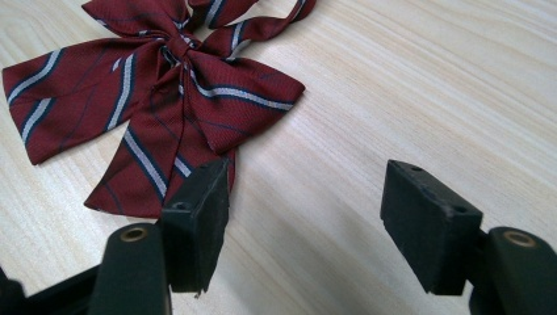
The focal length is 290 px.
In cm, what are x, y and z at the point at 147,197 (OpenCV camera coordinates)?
(-6.0, 1.8, 13.0)

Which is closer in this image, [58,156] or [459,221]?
[459,221]

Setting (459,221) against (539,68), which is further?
(539,68)

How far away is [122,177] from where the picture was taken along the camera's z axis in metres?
0.134

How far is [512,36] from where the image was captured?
0.158 m

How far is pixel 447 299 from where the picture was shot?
109mm

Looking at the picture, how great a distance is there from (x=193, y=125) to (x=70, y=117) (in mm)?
67

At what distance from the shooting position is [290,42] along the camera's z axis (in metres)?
0.165

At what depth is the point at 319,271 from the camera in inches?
4.64

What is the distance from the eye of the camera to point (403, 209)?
0.083 metres

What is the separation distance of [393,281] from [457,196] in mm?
59

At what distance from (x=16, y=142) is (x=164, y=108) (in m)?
0.082

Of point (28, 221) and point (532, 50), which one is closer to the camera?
point (28, 221)

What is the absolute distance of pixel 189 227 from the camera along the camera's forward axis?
6.5cm

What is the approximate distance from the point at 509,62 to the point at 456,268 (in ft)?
0.457

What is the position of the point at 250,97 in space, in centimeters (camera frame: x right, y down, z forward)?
(-1.3, -2.8, 13.6)

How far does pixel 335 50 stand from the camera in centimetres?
16.1

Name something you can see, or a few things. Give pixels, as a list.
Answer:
- striped maroon fabric bow tie (158, 99)
